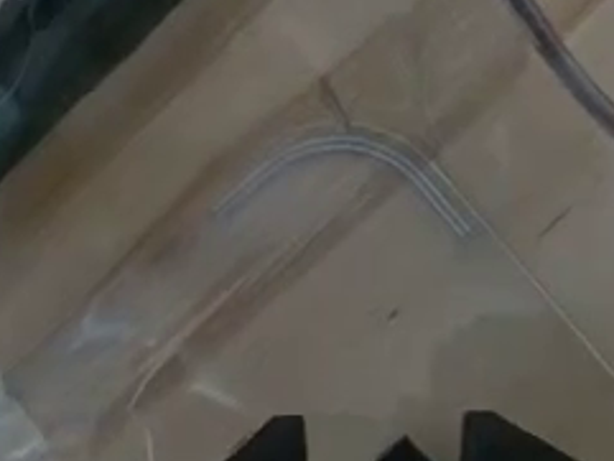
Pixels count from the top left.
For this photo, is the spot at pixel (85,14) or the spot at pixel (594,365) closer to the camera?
spot at pixel (594,365)

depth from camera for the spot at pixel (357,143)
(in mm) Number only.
173

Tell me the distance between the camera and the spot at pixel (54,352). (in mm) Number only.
181

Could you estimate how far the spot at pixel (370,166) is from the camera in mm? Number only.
172

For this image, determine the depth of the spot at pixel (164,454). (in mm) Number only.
171

